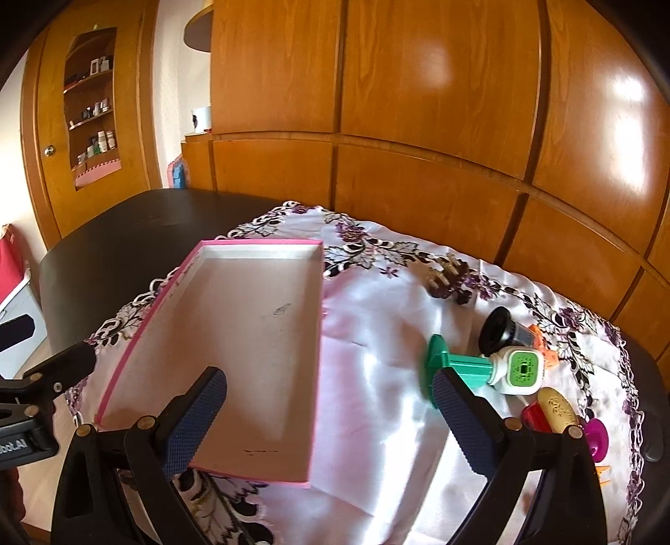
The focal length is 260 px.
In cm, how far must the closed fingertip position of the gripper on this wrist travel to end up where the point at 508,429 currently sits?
9.0

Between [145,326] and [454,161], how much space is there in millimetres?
540

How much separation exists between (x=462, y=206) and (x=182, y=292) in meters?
0.499

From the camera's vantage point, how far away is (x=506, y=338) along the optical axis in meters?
0.229

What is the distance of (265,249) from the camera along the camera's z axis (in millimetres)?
362

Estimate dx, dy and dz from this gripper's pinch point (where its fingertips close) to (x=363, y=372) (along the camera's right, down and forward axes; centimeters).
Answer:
(3.1, 3.8, 10.4)

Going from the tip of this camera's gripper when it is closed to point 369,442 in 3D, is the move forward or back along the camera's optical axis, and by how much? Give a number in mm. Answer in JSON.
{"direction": "forward", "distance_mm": 53}

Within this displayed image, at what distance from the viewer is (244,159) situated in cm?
58.5

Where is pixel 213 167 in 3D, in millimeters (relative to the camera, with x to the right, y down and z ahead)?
(-342, -370, 644)

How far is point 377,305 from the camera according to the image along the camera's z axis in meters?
0.308

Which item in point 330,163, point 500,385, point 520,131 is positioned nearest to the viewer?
point 500,385

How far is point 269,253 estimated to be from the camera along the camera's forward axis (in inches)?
14.37

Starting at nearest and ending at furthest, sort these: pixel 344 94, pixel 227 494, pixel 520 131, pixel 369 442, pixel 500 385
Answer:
pixel 227 494 < pixel 369 442 < pixel 500 385 < pixel 520 131 < pixel 344 94

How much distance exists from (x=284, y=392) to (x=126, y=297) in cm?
29.1

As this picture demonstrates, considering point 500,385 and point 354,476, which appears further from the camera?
point 500,385

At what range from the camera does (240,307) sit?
291mm

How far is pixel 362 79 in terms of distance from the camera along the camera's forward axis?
1.186 feet

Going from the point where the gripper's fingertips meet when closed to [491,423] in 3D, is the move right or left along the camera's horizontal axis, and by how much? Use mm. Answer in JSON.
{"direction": "right", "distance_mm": 52}

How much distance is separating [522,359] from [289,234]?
0.390 m

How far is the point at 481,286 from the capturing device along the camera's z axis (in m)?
0.354

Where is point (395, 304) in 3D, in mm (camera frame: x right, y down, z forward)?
(82, 14, 313)

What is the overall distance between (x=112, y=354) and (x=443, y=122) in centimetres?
61.4

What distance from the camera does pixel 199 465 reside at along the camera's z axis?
14.9 cm

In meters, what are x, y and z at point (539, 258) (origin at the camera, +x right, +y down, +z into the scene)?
(0.434, -0.071, 0.397)

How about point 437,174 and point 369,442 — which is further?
point 437,174

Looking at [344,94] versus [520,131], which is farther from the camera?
[344,94]

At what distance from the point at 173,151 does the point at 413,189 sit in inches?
69.63
